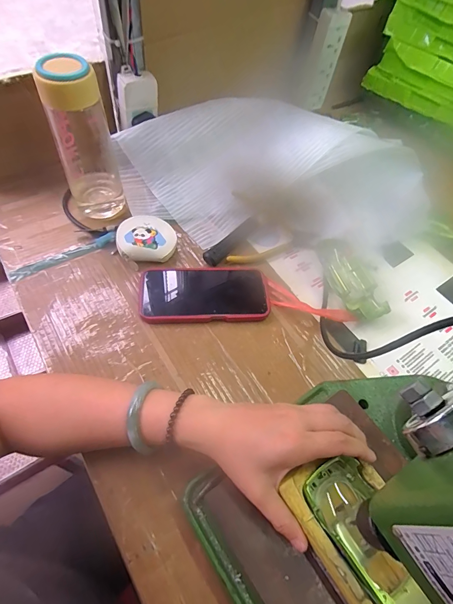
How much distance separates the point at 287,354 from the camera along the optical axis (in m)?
0.42

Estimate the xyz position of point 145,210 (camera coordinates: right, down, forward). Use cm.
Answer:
(-12.4, -14.1, 52.3)

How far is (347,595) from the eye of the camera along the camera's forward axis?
24.4cm

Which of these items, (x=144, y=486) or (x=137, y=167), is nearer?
(x=144, y=486)

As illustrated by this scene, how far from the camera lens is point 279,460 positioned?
0.27 metres

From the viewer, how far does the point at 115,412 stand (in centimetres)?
30.6

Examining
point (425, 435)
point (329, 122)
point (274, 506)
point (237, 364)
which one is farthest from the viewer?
point (329, 122)

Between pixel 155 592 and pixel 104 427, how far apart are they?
0.15 metres

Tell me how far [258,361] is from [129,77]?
433mm

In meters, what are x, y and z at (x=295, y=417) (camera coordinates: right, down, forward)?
(0.058, 0.097, 0.284)

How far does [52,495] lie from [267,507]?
0.41 m

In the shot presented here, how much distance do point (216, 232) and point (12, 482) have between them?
1.693 ft

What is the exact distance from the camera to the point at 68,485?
527 millimetres

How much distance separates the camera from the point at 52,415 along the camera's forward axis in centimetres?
30.3

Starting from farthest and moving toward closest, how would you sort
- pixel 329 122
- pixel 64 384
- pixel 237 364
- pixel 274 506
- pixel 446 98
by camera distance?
pixel 446 98
pixel 329 122
pixel 237 364
pixel 64 384
pixel 274 506

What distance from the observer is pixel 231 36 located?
22.85 inches

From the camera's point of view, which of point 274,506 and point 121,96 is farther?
point 121,96

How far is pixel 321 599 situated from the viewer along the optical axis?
10.28 inches

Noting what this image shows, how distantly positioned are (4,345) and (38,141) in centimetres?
41.4

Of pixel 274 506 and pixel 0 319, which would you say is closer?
pixel 274 506

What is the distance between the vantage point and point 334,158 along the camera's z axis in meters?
0.49

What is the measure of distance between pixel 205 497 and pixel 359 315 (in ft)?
0.92

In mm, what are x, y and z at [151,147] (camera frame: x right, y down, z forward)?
(-113, -232, 508)
